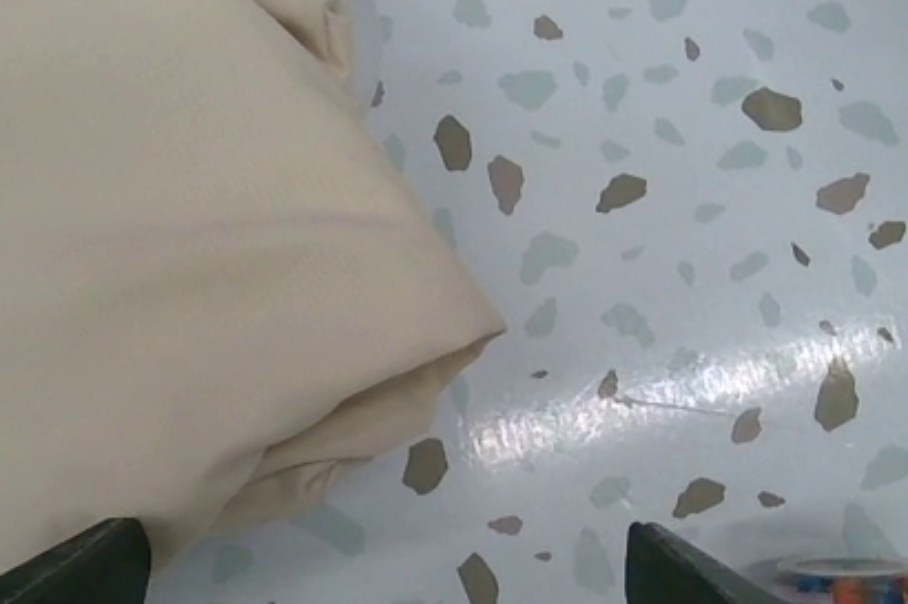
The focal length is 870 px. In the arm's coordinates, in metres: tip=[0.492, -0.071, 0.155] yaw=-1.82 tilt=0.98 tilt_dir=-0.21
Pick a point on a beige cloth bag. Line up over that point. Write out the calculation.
Beige cloth bag: at (69, 255)
Going straight down, the gripper lands at: (418, 529)
Error right in the picture ≈ -0.057 m
Error up in the picture ≈ 0.050 m
Picture right, in the arm's axes = (cos(yaw), sin(yaw)) = (cos(-1.82), sin(-1.82)) = (-0.247, -0.969)
Picture up, in the arm's axes = (-sin(yaw), cos(yaw)) = (0.969, -0.247)
Move = error right * picture right + error up * picture up = -0.057 * (-0.247, -0.969) + 0.050 * (0.969, -0.247) = (0.063, 0.043) m
Goal = tip + move = (0.492, -0.071) + (0.063, 0.043) = (0.555, -0.028) m
Length of the move = sqrt(0.063^2 + 0.043^2) = 0.076 m
Lined up already (within 0.02 m)? 0.076 >= 0.02, so no
